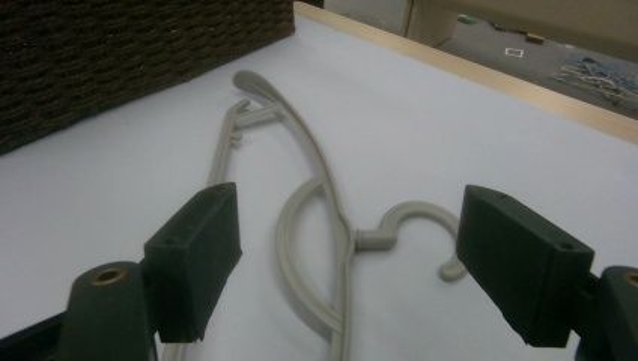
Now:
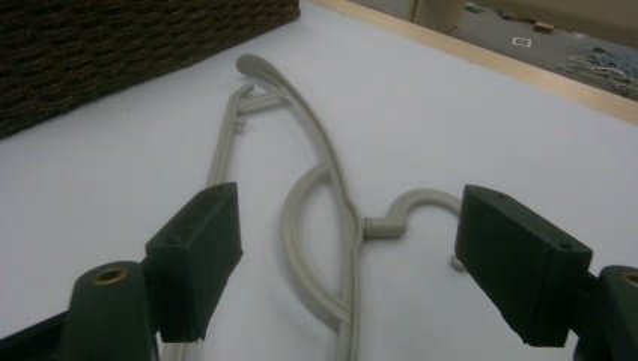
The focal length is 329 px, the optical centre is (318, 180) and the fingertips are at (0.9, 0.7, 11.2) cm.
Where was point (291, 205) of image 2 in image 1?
[285, 217]
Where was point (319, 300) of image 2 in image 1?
[311, 309]
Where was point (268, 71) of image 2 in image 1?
[264, 86]
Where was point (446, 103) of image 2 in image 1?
[436, 116]
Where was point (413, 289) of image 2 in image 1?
[403, 299]
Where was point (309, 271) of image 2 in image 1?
[301, 281]
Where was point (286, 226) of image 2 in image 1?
[280, 238]
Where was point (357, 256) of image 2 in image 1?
[349, 268]
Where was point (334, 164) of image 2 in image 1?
[327, 178]
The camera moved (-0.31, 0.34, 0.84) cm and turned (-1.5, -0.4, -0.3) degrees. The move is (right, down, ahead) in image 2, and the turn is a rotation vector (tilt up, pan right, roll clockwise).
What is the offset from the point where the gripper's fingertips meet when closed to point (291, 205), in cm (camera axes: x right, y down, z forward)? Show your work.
Match in image 1: (285, 217)
Lens distortion: small
With the camera's turn undone = (285, 217) rotated by (1.5, 0.4, 0.3) degrees = (287, 208)
Parallax in x = 287 − 291 = -4 px, too small to triangulate
Depth ≈ 22.2 cm
Right of the camera = (x − centre x) × depth ÷ focal length = (291 − 318) × 22.2 ÷ 329 = -1.8 cm
Down from the camera = (y − centre y) × depth ÷ focal length = (205 − 180) × 22.2 ÷ 329 = 1.7 cm
Offset = (right, down, depth) − fingertips = (-1.8, 1.7, 22.2) − (0.9, 0.7, 11.2) = (-2.7, 1.0, 11.0) cm
Between the fingers? no
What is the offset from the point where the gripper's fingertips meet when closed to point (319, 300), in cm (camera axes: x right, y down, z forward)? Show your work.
Match in image 1: (311, 309)
Lens distortion: small
With the camera's turn undone = (311, 309) rotated by (1.5, 0.4, 0.3) degrees = (313, 299)
Parallax in x = 313 − 319 = -6 px, too small to triangulate
Depth ≈ 17.9 cm
Right of the camera = (x − centre x) × depth ÷ focal length = (319 − 318) × 17.9 ÷ 329 = 0.1 cm
Down from the camera = (y − centre y) × depth ÷ focal length = (300 − 180) × 17.9 ÷ 329 = 6.5 cm
Offset = (right, down, depth) − fingertips = (0.1, 6.5, 17.9) − (0.9, 0.7, 11.2) = (-0.8, 5.8, 6.7) cm
Between the fingers? no
